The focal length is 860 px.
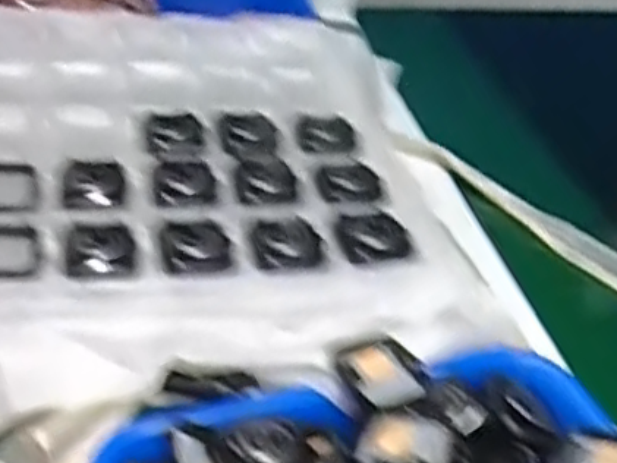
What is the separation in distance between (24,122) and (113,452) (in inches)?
9.87

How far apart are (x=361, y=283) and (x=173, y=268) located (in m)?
0.096

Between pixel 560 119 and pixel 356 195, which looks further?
pixel 560 119

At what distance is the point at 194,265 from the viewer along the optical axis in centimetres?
43.2

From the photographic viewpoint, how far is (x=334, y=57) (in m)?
0.640

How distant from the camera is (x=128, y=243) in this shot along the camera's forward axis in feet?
1.435

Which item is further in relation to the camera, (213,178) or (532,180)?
(532,180)

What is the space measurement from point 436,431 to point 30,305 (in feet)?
0.657

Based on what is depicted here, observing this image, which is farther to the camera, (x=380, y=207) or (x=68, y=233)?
(x=380, y=207)

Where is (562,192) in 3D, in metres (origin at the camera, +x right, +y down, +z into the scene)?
(0.281, -0.041, 1.022)

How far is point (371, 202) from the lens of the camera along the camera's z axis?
49.8 centimetres

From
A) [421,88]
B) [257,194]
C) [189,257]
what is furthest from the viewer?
[421,88]

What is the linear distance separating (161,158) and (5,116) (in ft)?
0.385

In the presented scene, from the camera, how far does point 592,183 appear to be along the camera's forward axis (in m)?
1.019

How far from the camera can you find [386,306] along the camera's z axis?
44.2 cm

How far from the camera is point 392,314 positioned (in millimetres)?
442

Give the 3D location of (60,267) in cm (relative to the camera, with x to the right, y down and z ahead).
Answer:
(-12.3, 1.7, 41.7)

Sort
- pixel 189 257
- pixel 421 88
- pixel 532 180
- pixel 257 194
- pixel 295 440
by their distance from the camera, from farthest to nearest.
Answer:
pixel 532 180, pixel 421 88, pixel 257 194, pixel 189 257, pixel 295 440

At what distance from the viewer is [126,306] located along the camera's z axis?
1.348 feet

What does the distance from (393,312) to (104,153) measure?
0.194 metres

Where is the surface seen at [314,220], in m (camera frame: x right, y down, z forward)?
(0.002, -0.006, 0.478)

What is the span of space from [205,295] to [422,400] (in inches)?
4.58

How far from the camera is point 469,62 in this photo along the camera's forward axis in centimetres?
90.8
